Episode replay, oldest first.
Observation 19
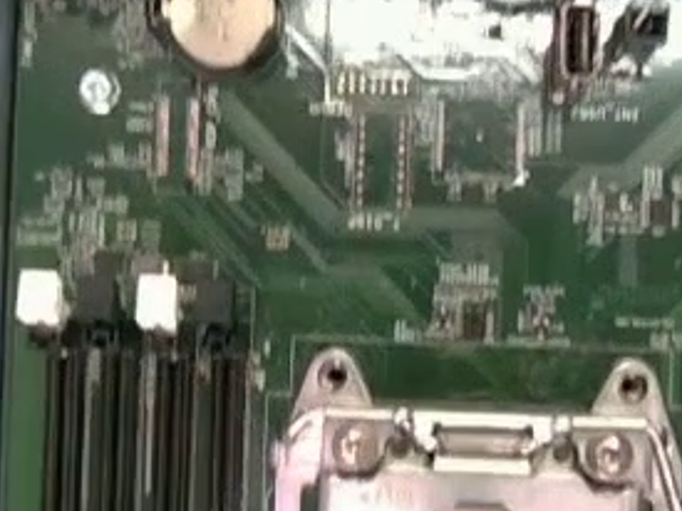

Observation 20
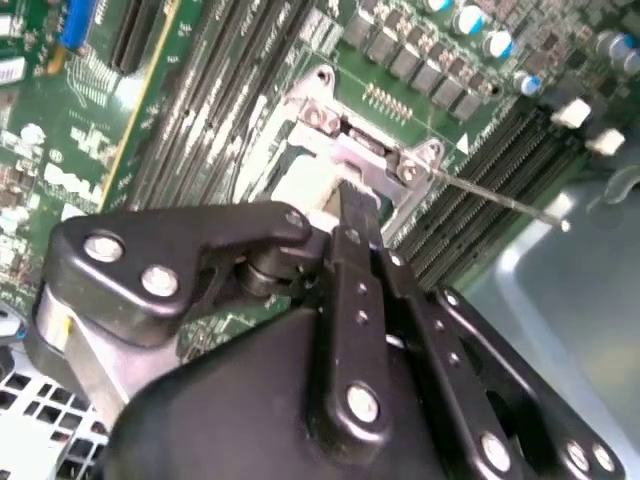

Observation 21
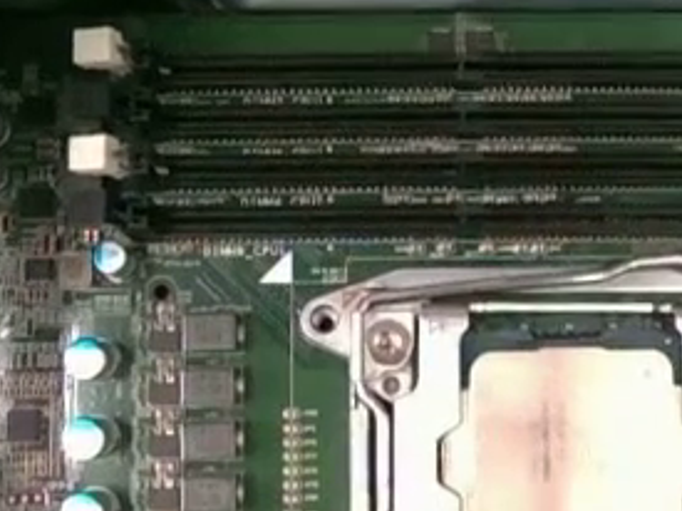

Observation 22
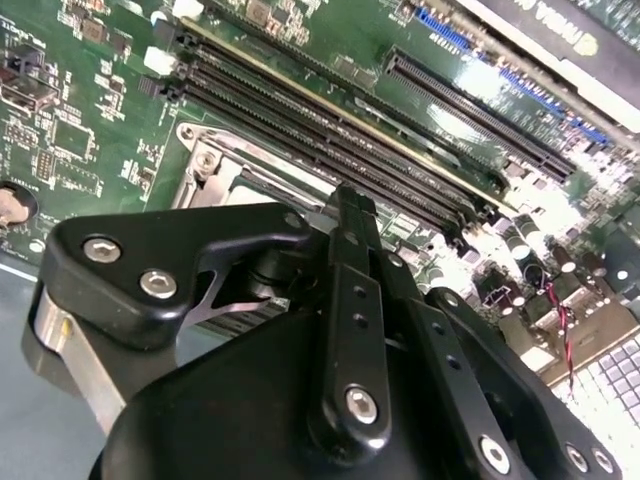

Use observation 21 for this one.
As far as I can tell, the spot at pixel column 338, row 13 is 8.0 inches from the camera.
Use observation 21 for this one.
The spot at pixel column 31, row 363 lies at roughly 7.7 inches from the camera.
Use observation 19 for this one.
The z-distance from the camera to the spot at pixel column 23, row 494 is 7.3 inches.
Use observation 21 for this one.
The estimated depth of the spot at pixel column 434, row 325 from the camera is 7.3 inches.
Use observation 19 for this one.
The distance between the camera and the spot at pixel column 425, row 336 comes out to 7.2 inches.
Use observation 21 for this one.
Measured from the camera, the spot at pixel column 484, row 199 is 7.7 inches away.
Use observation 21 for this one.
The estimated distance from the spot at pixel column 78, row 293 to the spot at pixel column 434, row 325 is 2.8 inches.
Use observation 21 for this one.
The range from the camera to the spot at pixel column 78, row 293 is 7.8 inches.
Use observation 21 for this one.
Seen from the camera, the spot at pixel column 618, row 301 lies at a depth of 7.4 inches.
